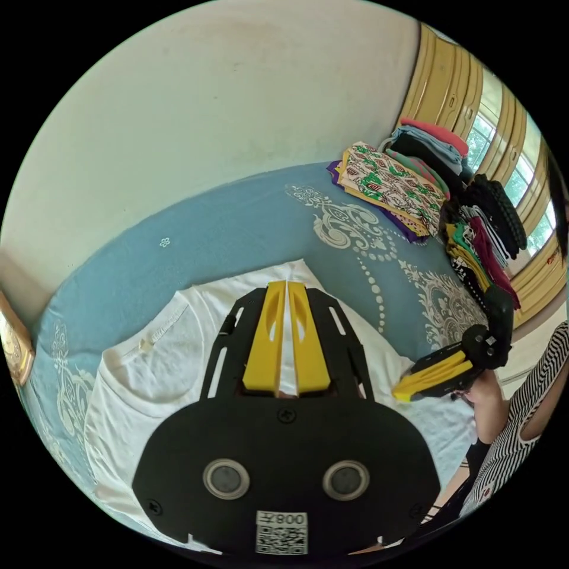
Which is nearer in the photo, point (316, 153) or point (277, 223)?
point (277, 223)

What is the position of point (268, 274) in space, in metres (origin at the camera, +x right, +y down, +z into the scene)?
(-0.037, -0.034, 0.350)

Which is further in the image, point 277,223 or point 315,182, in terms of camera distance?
point 315,182

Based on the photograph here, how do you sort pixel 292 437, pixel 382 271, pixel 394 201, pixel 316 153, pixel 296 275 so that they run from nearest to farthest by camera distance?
pixel 292 437
pixel 296 275
pixel 382 271
pixel 394 201
pixel 316 153

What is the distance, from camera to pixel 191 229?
390mm

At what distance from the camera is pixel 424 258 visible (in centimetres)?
48.6

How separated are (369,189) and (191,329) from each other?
698 mm

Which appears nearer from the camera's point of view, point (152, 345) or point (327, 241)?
point (152, 345)

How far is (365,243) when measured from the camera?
46.3cm

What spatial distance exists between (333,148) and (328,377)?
1.12 m

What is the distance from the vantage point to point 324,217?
19.36 inches

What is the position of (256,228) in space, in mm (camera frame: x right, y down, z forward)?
(-77, -164, 422)

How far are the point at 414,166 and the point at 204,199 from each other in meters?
1.07

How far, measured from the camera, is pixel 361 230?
493 millimetres

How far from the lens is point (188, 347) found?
0.26 m

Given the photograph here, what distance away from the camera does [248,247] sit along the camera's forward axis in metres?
0.39

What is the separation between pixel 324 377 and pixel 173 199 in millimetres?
649

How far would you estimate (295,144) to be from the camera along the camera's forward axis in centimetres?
59.2

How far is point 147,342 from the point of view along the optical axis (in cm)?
24.2

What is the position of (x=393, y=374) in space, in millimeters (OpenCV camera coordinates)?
(219, 172, 272)

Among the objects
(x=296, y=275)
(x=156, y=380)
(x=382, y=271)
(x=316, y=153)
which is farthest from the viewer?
(x=316, y=153)

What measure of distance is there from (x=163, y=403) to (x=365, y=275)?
518 mm

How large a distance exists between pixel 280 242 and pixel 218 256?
15.4cm
